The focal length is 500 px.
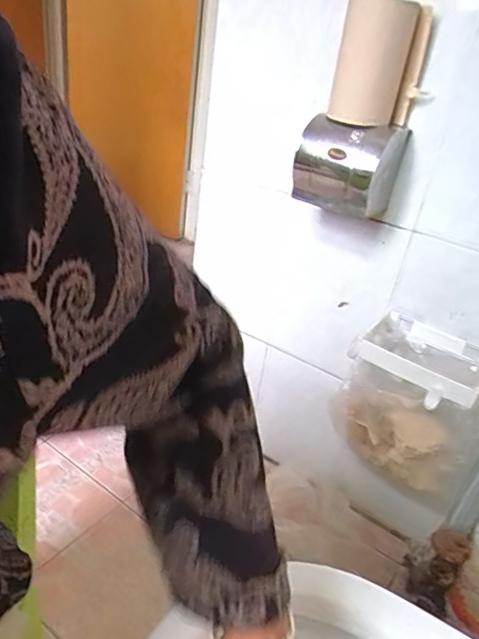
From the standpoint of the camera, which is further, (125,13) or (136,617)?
(125,13)

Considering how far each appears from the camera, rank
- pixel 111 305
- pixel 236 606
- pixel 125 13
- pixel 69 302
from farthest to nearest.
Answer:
pixel 125 13, pixel 236 606, pixel 111 305, pixel 69 302

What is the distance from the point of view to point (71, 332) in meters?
0.25

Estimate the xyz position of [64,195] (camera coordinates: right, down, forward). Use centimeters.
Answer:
(-8.1, -5.7, 23.3)

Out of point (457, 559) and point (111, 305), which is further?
point (457, 559)

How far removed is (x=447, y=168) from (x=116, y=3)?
1349 mm

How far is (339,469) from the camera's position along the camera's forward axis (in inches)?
39.18

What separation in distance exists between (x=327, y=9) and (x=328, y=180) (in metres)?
0.23

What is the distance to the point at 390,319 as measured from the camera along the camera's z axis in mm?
837

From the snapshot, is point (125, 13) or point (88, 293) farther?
point (125, 13)

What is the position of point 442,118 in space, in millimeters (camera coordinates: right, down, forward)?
(334, -330, 851)

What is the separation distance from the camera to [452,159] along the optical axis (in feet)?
2.78

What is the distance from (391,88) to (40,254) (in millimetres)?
634

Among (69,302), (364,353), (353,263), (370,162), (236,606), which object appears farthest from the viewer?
(353,263)

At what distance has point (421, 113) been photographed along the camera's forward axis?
0.91 metres

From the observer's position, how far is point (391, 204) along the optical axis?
2.571ft

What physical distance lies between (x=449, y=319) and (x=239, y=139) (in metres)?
0.48

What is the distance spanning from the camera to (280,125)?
2.765 ft

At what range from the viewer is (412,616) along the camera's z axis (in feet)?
1.58

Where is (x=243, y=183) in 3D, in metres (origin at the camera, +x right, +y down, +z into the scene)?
(0.006, -0.254, 0.947)

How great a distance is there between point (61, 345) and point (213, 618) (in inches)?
9.16

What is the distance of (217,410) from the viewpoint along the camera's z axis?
1.178 feet

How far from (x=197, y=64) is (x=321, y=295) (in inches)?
47.48
